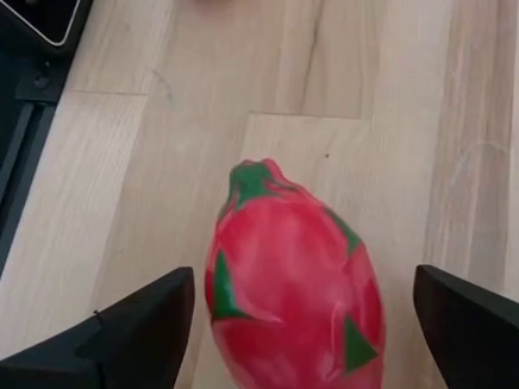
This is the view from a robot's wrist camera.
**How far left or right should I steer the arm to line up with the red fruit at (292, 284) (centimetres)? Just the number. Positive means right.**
-0.4

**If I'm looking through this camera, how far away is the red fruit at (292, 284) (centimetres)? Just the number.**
8.6

